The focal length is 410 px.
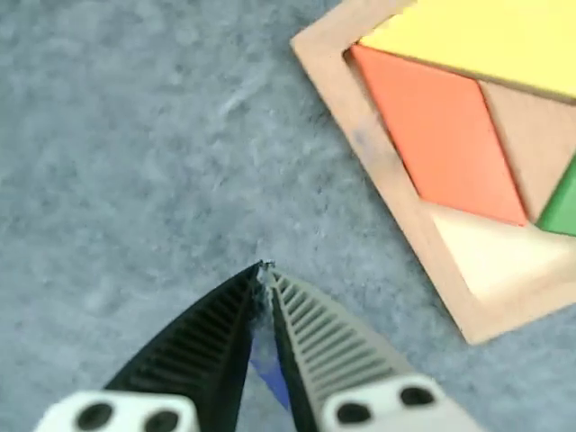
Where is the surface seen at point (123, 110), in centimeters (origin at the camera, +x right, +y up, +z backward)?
(-5.1, 3.2, -12.5)

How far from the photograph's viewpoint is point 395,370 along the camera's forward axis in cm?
8.3

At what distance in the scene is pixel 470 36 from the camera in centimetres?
10.5

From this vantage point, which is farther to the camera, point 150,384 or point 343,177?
point 343,177

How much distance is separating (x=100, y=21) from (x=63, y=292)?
0.098 m

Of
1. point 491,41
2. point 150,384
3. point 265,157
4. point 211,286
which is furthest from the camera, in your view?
point 211,286

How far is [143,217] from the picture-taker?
0.140 meters

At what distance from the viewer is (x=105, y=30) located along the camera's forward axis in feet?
0.380

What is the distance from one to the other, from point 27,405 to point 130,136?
0.452ft

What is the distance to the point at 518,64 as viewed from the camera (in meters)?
0.107

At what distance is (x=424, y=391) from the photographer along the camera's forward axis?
0.077m

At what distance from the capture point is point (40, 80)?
0.122 metres

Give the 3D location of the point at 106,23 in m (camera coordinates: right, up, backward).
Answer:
(-0.051, 0.054, -0.115)

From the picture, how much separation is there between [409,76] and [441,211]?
46 millimetres

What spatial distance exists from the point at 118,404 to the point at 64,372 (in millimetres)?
120

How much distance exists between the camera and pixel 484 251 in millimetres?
138

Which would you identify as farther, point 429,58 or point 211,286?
point 211,286

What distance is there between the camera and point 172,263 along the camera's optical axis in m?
0.147

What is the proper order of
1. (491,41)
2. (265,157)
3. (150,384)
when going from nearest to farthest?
(150,384)
(491,41)
(265,157)

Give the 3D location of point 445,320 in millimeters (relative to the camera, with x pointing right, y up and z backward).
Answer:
(59, -39, -153)

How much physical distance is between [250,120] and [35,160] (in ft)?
0.237

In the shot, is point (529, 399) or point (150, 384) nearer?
point (150, 384)

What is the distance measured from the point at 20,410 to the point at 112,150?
136mm
